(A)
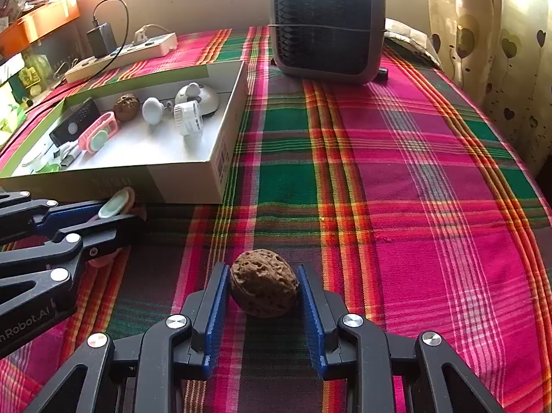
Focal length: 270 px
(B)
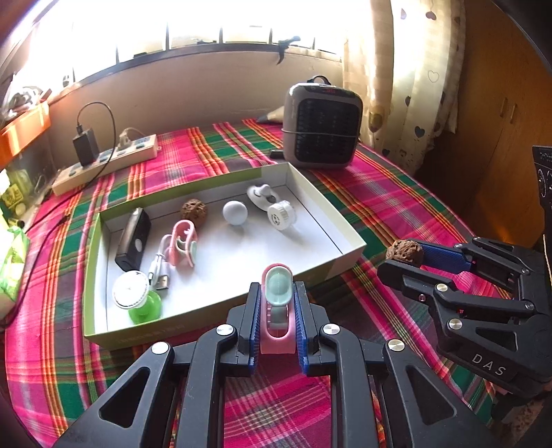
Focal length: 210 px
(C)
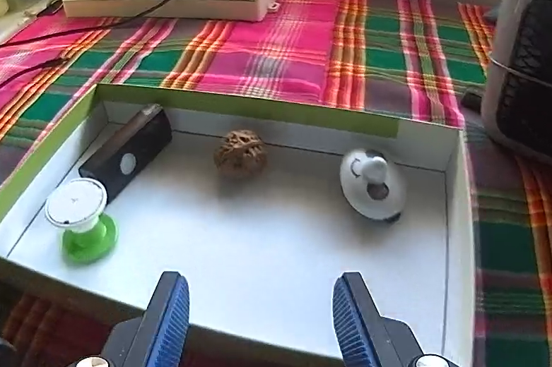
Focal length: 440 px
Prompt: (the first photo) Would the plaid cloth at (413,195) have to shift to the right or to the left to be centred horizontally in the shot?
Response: left

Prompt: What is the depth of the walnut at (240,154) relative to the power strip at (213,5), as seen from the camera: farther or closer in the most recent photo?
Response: closer

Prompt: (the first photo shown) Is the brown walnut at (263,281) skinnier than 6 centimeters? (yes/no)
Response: yes

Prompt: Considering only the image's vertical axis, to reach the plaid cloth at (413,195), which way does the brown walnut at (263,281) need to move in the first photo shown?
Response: up

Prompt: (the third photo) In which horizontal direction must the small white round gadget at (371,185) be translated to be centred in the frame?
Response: left

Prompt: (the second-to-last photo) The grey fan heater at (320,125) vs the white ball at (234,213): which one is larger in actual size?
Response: grey fan heater

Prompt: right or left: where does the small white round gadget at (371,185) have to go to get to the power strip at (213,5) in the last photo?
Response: left

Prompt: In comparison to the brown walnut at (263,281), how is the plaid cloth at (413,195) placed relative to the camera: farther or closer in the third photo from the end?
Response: farther

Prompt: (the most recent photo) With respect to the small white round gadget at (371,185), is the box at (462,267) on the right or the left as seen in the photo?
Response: right

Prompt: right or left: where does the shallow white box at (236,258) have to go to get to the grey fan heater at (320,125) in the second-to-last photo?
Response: right

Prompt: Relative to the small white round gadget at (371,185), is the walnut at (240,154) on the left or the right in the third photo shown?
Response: left

